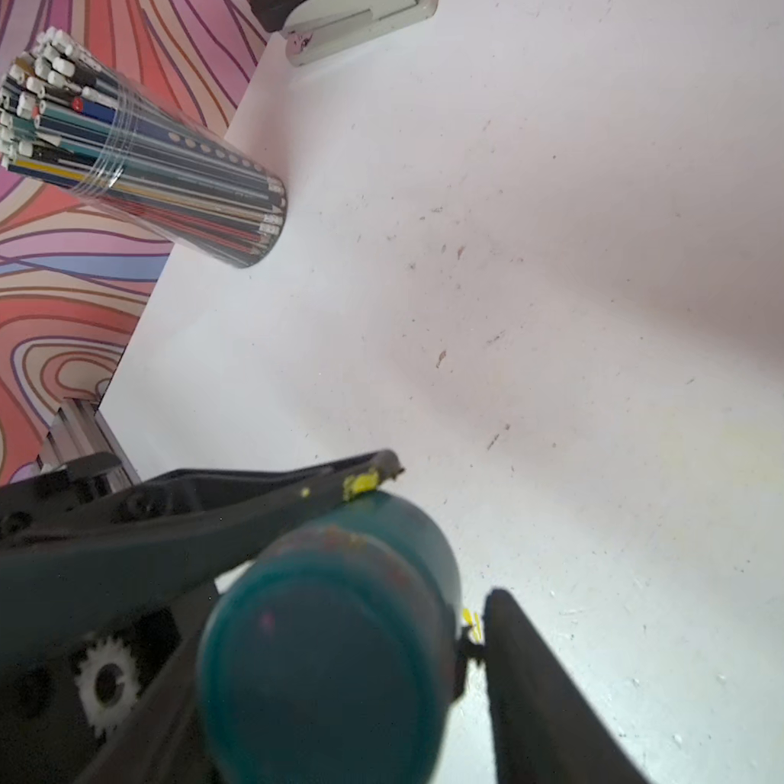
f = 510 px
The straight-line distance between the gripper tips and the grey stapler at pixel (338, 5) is 16 in.
